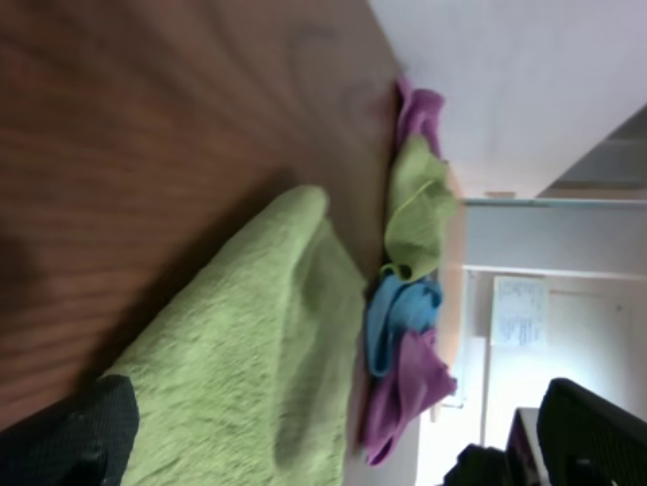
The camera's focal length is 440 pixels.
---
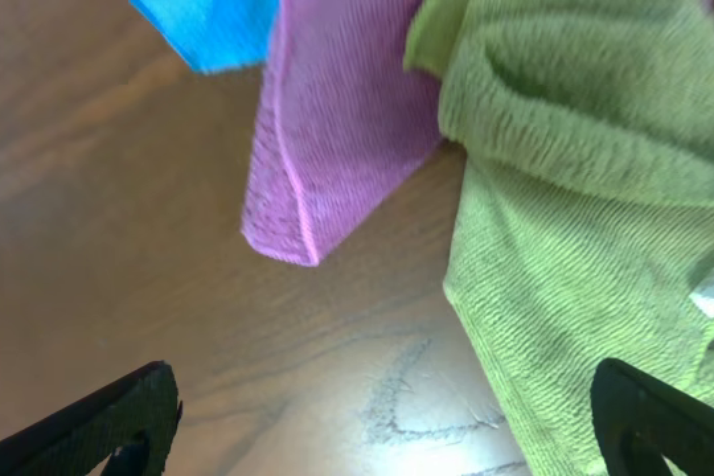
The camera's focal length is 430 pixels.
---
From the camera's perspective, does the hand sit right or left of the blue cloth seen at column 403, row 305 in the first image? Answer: left
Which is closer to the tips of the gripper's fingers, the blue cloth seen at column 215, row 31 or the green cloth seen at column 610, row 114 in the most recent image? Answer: the green cloth
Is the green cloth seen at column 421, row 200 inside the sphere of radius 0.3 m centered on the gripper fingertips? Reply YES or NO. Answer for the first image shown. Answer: NO
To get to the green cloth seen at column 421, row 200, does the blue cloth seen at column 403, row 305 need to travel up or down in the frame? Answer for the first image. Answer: up
